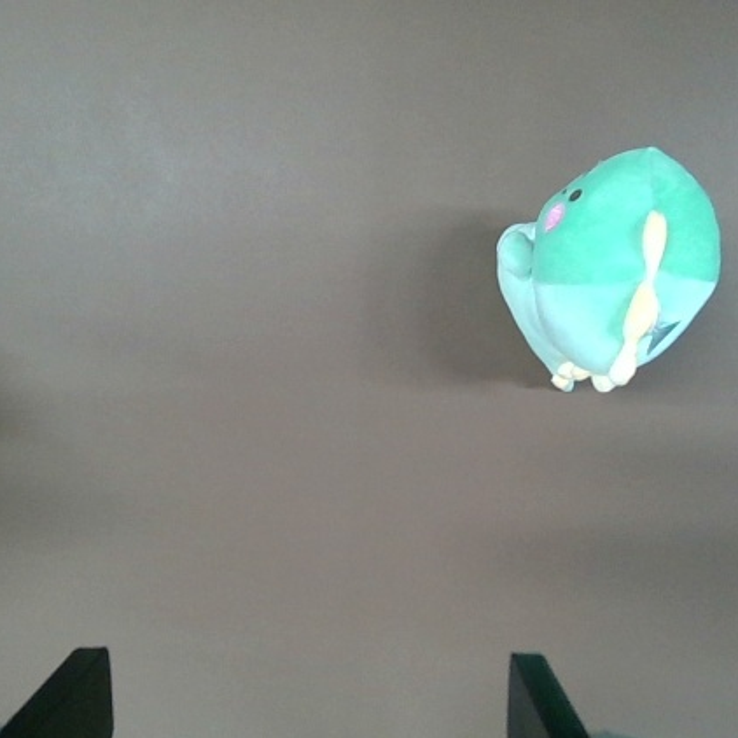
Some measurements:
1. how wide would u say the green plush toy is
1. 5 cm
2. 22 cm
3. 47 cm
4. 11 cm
4.
